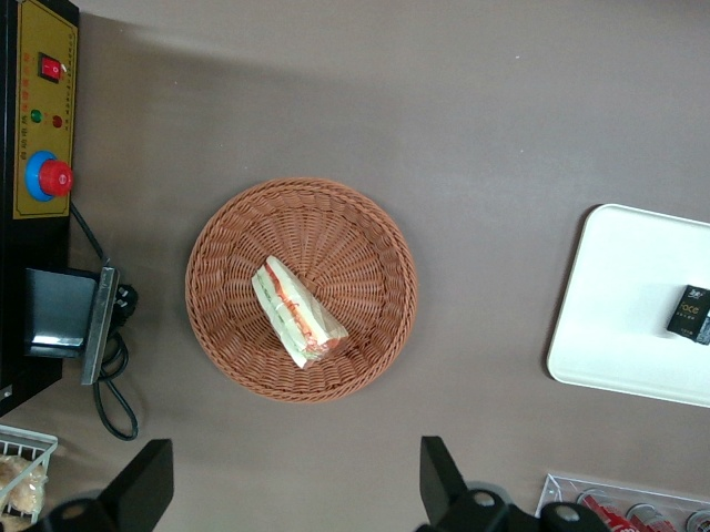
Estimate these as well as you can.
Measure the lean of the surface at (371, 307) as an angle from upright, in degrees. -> 81
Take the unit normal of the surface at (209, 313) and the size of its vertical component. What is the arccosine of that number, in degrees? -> 53
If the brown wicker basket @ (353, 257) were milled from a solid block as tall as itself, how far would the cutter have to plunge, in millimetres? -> 45
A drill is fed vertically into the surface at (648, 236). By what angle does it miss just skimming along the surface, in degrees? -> 90
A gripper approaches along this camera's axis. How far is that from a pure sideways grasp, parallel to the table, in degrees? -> 82
